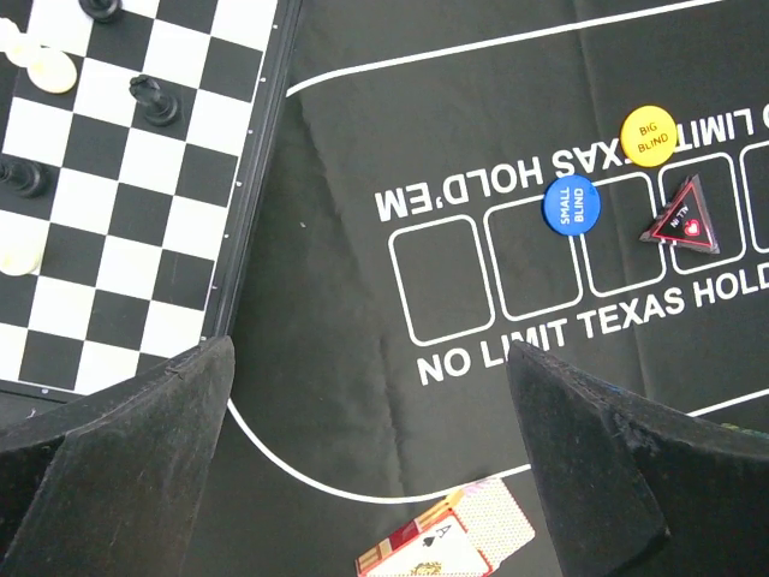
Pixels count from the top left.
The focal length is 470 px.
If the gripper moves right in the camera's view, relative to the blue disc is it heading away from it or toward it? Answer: Toward it.
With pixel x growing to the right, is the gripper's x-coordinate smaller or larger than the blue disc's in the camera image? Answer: Smaller.
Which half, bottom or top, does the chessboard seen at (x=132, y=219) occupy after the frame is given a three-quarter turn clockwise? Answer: Bottom.
